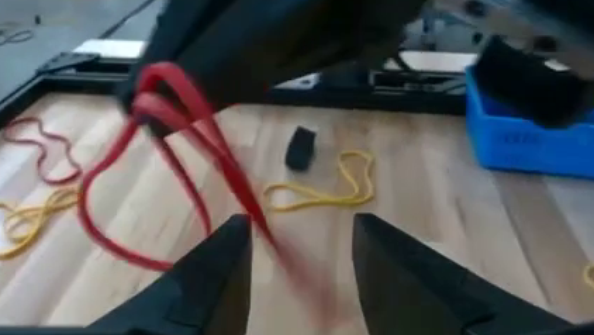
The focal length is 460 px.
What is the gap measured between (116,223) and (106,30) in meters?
3.411

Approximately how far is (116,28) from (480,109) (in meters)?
3.407

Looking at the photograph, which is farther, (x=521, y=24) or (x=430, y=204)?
(x=430, y=204)

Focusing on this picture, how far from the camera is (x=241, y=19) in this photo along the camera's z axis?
0.343 ft

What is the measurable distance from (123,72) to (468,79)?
1.350ft

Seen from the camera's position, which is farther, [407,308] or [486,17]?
[486,17]

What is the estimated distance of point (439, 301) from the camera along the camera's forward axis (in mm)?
67

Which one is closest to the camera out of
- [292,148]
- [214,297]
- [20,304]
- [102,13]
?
[214,297]

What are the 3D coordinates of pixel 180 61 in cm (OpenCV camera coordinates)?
(-2.7, -2.4, 10.3)

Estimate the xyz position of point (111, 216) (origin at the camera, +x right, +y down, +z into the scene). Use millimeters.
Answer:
(-151, 39, 361)

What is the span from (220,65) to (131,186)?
0.321 metres

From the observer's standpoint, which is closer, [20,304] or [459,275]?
[459,275]

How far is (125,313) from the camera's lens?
0.060 meters

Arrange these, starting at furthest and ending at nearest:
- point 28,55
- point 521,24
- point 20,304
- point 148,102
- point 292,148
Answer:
point 28,55 > point 292,148 > point 20,304 > point 521,24 > point 148,102

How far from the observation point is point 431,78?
21.07 inches

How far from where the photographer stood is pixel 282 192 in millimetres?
392

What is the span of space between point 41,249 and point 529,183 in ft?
1.318

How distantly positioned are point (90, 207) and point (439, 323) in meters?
0.358

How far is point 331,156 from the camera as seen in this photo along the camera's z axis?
0.437 m

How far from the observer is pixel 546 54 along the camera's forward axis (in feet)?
0.406

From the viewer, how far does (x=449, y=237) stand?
35.2cm

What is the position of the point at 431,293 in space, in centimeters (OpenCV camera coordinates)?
(2.0, 1.9, 6.9)

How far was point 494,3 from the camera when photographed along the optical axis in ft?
0.394
